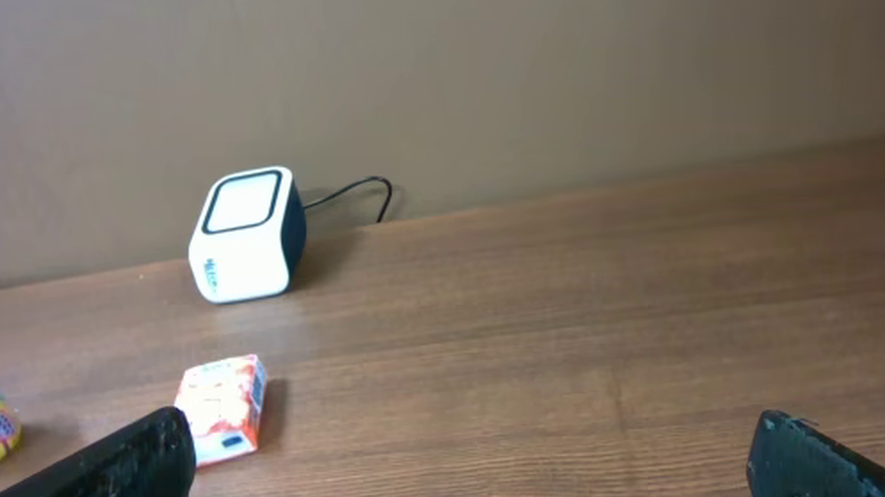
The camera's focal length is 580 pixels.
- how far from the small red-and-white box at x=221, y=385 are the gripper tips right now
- 0.337 meters
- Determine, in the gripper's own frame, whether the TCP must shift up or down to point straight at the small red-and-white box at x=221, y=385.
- down
